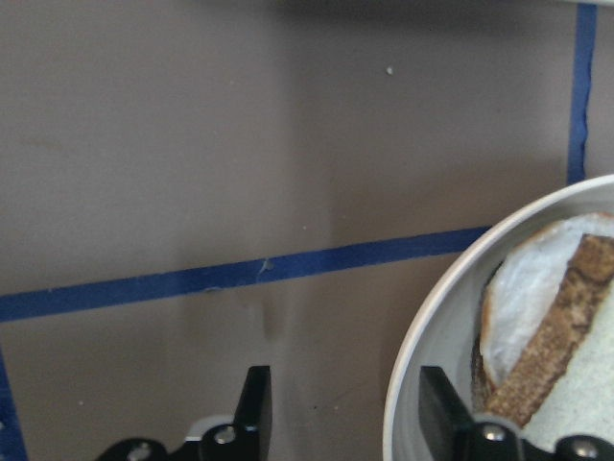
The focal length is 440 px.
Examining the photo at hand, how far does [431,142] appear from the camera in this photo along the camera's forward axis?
17.7cm

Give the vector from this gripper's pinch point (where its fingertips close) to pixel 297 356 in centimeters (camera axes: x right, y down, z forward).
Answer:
(-1.7, -0.6, 2.4)

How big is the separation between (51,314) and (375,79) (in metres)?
0.146

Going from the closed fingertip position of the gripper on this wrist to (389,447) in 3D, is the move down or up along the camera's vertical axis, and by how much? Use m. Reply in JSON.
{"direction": "down", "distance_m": 0.024}

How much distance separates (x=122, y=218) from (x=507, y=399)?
15.4 cm

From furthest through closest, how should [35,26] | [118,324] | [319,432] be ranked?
[319,432], [118,324], [35,26]

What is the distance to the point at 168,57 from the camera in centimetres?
14.9

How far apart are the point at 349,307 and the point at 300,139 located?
71 millimetres

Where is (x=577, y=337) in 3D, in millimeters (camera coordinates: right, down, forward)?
(88, 35, 147)

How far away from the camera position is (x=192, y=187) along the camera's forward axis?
0.525 ft

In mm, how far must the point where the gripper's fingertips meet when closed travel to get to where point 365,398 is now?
40

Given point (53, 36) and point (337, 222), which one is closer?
point (53, 36)

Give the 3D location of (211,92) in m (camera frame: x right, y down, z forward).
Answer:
(-0.034, -0.049, 0.155)

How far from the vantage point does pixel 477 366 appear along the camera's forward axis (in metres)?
0.192

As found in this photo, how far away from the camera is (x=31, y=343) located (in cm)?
15.9

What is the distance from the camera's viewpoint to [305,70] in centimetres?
16.0

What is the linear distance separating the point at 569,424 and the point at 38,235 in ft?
0.663

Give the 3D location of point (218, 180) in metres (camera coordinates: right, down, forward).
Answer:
(-0.033, -0.019, 0.161)

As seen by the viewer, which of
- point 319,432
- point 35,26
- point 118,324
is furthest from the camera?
point 319,432

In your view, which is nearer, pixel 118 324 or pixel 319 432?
pixel 118 324

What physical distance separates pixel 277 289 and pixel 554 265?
10.8cm

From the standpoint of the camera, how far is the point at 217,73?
15.4 cm

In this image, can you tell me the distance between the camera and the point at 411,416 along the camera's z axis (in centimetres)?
18.7

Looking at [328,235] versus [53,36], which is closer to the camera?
[53,36]

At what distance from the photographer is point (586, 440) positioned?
10.3 centimetres

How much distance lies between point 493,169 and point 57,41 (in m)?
0.167

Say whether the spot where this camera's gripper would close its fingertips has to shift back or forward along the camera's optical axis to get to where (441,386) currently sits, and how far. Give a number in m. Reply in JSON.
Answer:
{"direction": "back", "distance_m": 0.021}
